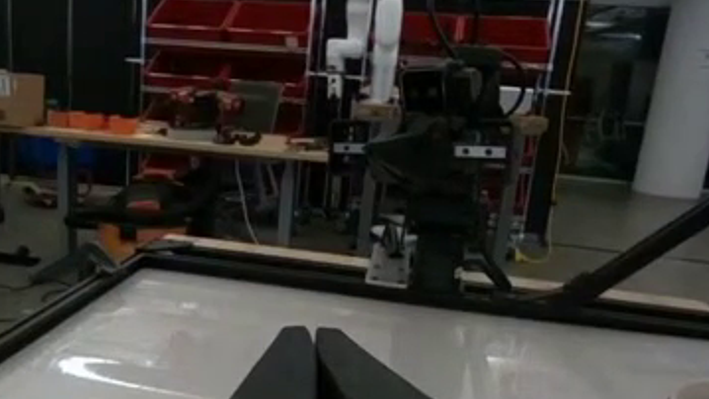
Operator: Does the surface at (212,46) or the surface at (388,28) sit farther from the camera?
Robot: the surface at (212,46)
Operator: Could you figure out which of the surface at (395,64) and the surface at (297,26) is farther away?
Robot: the surface at (297,26)
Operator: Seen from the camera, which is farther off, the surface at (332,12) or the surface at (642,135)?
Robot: the surface at (642,135)
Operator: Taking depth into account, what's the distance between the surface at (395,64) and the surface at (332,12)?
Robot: approximately 1.22 metres
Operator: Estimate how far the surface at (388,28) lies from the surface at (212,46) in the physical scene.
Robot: approximately 1.33 metres
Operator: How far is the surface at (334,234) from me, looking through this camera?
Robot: approximately 3.56 metres
